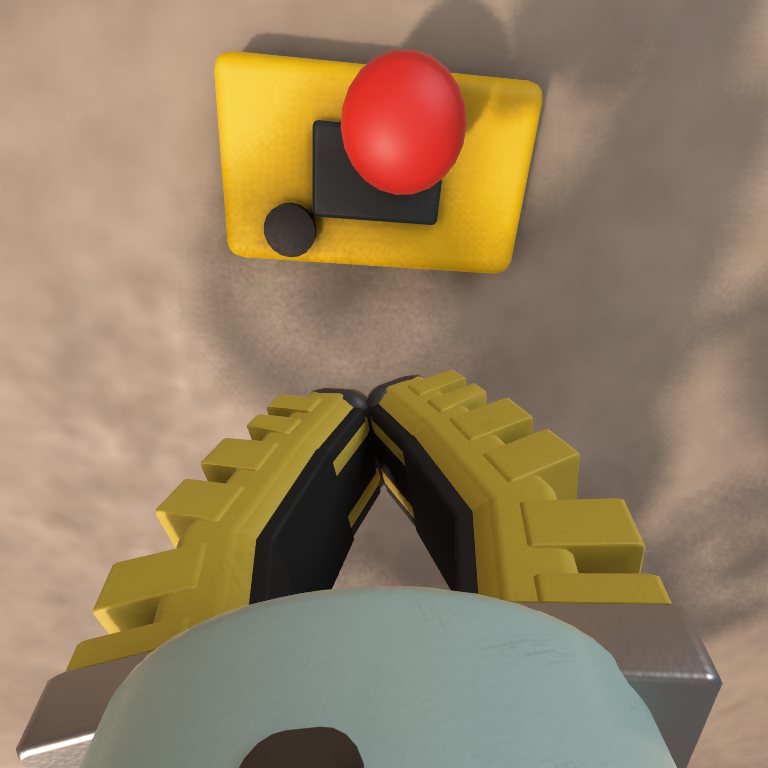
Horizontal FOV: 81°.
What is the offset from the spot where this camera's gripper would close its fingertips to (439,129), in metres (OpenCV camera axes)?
(0.032, -0.153, 0.120)

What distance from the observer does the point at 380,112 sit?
0.231 metres

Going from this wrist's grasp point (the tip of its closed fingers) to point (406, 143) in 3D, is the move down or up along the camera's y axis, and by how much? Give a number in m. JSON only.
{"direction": "up", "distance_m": 0.145}

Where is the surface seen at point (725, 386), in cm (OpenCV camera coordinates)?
(34.9, 0.3, 45.5)

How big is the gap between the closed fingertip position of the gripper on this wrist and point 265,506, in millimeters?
40

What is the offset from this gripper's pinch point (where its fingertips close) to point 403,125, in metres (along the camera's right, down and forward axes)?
(0.012, -0.153, 0.116)

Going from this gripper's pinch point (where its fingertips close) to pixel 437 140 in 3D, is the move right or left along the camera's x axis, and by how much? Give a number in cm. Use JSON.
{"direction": "right", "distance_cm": 3.1}

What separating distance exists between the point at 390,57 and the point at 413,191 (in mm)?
65

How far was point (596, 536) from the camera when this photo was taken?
0.064 meters

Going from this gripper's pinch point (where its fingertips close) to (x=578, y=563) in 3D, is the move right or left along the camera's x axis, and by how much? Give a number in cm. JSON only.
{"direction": "right", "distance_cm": 3.1}

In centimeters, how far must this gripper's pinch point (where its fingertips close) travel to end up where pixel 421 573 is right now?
49.1

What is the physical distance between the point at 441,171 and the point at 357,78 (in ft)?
0.210

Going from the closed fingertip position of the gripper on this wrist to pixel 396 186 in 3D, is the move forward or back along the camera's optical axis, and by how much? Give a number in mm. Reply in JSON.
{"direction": "forward", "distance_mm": 137}

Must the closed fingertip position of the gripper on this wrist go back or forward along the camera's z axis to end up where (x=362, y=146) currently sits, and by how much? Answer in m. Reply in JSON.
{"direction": "forward", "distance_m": 0.124}

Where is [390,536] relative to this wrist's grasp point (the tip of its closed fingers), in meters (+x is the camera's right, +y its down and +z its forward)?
(0.010, 0.162, 0.407)

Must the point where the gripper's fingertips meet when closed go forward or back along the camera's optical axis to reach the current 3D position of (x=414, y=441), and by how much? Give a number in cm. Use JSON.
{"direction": "back", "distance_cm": 2.3}

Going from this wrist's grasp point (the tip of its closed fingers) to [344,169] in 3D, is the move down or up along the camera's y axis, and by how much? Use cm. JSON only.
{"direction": "up", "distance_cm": 16.3}

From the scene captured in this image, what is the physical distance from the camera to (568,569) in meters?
0.061

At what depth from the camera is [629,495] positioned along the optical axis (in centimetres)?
51.4

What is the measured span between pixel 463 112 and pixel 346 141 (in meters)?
0.066
